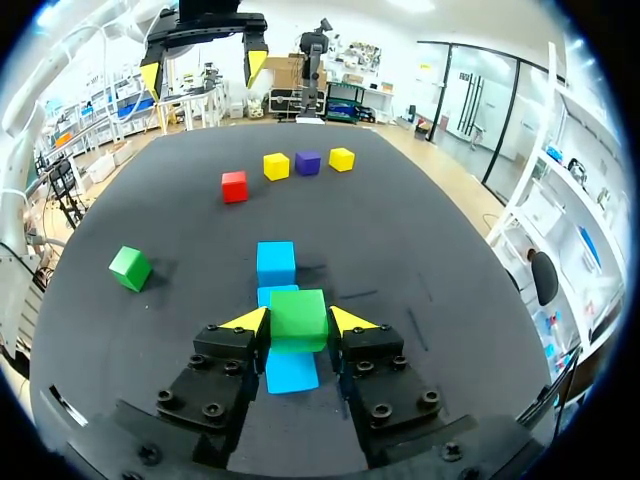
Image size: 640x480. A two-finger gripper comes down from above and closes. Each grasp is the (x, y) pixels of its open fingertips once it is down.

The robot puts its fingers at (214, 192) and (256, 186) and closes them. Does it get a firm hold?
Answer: Yes

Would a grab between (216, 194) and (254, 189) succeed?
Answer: Yes

